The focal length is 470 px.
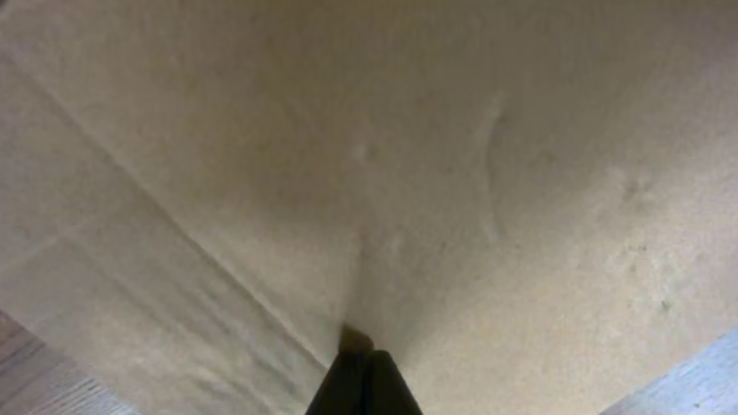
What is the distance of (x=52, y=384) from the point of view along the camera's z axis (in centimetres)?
19.6

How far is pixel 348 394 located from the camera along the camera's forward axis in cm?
7.3

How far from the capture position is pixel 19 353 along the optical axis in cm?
18.8

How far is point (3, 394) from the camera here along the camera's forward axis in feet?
0.635

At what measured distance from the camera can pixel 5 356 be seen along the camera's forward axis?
0.616 ft
